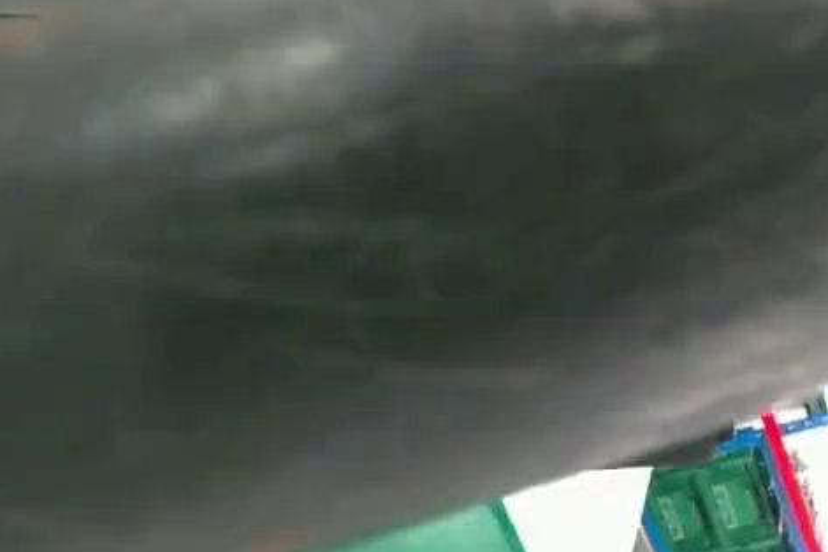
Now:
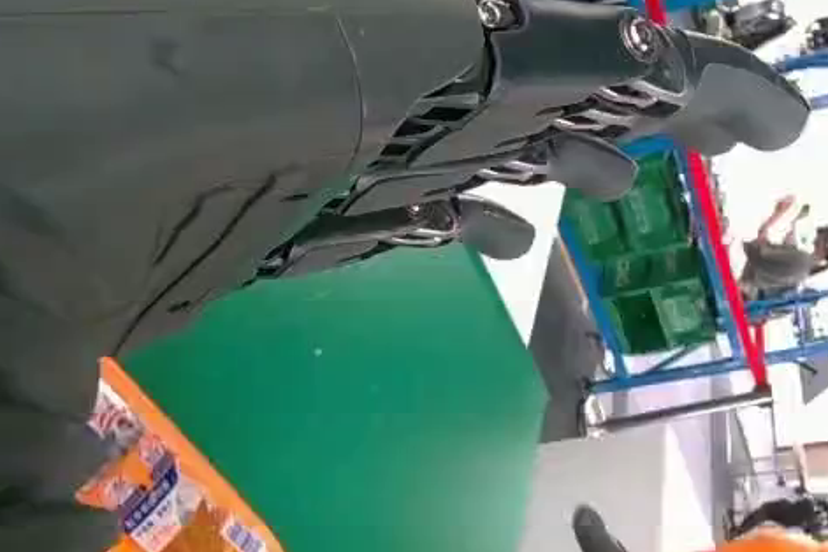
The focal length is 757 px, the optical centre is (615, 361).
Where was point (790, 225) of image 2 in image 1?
out of view
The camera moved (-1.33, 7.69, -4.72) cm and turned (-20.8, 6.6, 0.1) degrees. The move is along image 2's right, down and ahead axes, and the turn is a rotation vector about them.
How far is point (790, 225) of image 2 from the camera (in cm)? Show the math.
In image 1: out of view, so can't triangulate
Depth ≈ 373.6 cm
